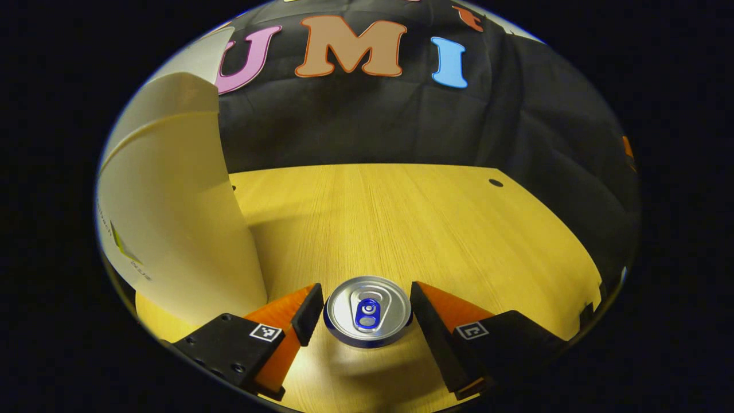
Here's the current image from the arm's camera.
[request] 100 cm — is pixel column 432, row 181 closer than that to the camera? Return JSON.
[reply] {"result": true}
[request] 8.7 cm — is pixel column 316, row 288 closer than that to the camera? Return JSON.
[reply] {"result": false}
[request] 22 cm — is the can @ column 367, row 311 closer than that to the camera? Return JSON.
[reply] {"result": true}
[request] 27 cm — is the table @ column 402, row 218 closer than that to the camera? Return JSON.
[reply] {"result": false}
